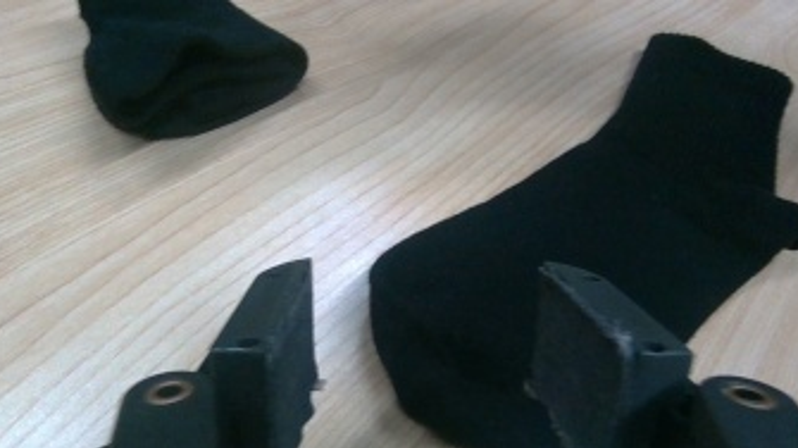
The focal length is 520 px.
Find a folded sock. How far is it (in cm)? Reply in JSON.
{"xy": [182, 56], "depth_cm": 16.8}
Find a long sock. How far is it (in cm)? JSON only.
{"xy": [589, 239], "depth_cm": 18.7}
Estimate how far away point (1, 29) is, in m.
0.211
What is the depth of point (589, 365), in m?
0.082
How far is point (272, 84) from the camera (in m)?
0.202
